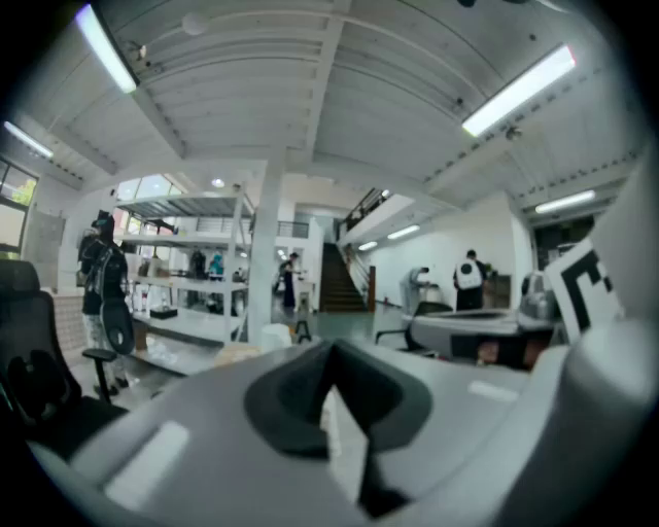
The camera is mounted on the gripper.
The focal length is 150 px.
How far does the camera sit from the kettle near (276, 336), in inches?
23.9
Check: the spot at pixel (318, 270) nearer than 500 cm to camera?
Yes.
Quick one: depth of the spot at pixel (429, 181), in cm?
214.1
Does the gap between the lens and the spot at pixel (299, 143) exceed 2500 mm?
No.
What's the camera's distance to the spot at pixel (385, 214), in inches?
136.4
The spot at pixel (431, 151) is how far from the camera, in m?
1.550
